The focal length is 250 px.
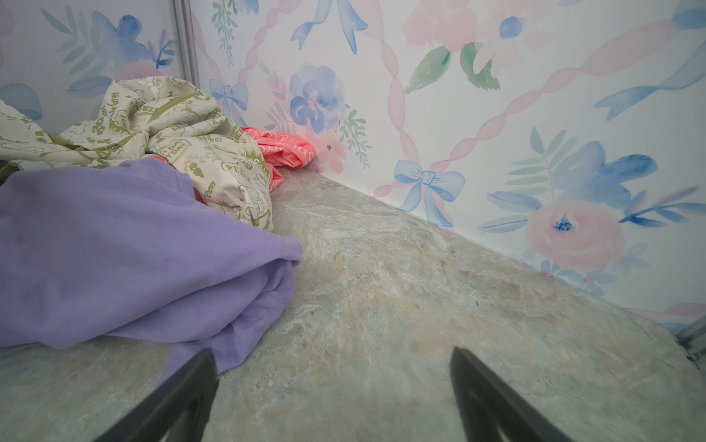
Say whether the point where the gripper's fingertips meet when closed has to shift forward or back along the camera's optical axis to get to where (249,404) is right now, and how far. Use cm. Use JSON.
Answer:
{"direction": "forward", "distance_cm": 13.9}

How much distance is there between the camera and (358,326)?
0.316m

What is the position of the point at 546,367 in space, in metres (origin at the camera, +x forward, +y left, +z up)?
(0.318, -0.274, -0.176)

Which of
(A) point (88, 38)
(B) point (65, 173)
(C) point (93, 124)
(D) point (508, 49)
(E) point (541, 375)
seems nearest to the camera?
(B) point (65, 173)

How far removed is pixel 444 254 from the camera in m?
0.457

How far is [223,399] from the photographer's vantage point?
0.232 m

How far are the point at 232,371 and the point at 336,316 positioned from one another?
129 millimetres

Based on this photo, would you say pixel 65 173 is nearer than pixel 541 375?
Yes

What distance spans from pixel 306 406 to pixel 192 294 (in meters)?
0.150

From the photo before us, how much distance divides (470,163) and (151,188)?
509 mm

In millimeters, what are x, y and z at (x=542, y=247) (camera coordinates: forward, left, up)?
(481, -408, -49)

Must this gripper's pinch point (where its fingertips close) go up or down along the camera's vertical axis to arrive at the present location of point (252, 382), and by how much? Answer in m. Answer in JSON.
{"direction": "down", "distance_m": 0.101}

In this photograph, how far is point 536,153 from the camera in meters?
0.426

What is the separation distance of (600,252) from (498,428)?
1.881 feet

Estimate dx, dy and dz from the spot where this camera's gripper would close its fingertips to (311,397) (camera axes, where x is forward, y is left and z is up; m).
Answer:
(0.153, 0.021, -0.115)

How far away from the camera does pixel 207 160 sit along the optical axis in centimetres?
32.4

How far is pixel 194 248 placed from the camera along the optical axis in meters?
0.222

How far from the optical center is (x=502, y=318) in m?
0.368

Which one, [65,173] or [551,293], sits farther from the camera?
[551,293]

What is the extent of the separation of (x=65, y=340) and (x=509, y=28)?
2.090 feet

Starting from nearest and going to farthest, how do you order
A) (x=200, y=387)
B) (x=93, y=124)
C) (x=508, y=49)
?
(x=200, y=387) < (x=508, y=49) < (x=93, y=124)

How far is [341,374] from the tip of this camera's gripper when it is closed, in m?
0.203

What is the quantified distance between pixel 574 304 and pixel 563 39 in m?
0.389

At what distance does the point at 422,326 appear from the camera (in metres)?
0.331

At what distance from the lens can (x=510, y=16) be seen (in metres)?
0.374

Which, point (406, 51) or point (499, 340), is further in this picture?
point (406, 51)

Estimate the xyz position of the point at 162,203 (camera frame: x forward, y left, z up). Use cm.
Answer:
(23.9, 16.5, 1.6)
